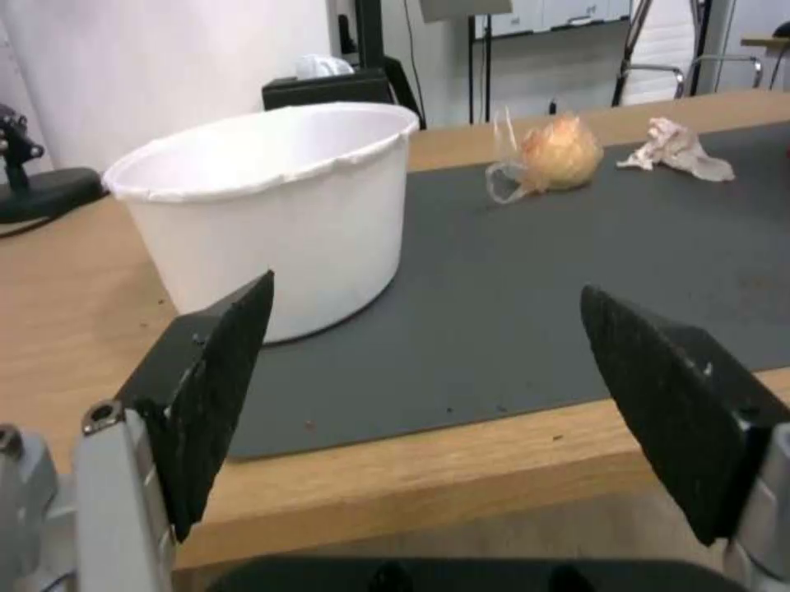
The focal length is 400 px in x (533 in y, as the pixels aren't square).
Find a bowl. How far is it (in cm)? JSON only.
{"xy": [271, 215], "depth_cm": 22.6}
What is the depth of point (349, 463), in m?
0.200
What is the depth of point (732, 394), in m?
0.076
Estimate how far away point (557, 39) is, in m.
2.906
